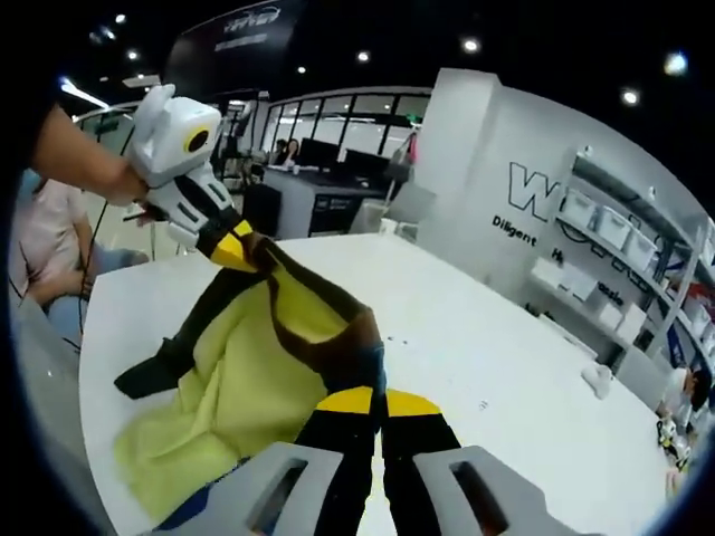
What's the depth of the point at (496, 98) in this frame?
approx. 1.737 metres

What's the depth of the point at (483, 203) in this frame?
approx. 2.242 metres

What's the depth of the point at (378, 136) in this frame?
approx. 3.370 metres

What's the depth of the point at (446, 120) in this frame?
approx. 2.031 metres

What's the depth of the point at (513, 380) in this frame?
approx. 0.422 metres

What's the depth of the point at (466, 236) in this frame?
approx. 2.430 metres

